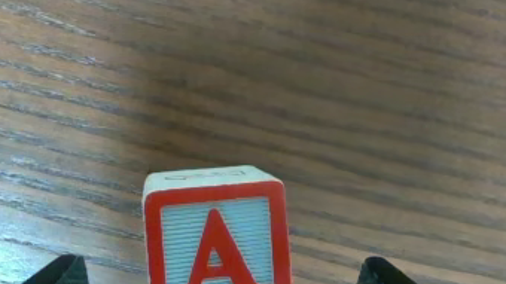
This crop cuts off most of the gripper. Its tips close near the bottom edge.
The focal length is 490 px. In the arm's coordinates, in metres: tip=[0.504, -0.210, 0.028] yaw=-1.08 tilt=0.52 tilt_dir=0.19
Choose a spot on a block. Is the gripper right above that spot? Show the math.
Block: at (216, 207)
Going straight down, the gripper lands at: (212, 280)
Error right in the image ~ 0.001 m
Error up in the image ~ 0.014 m
Image right, in the arm's axes = (cos(yaw), sin(yaw)) = (cos(-1.08), sin(-1.08)) = (0.471, -0.882)
Image up, in the arm's axes = (-sin(yaw), cos(yaw)) = (0.882, 0.471)
Move = error right * image right + error up * image up = 0.001 * (0.471, -0.882) + 0.014 * (0.882, 0.471) = (0.013, 0.006) m
New position = tip + move = (0.504, -0.210) + (0.013, 0.006) = (0.517, -0.204) m
Length of the move = sqrt(0.013**2 + 0.006**2) = 0.014 m
Lined up (within 0.02 m)? 0.014 < 0.02, so yes
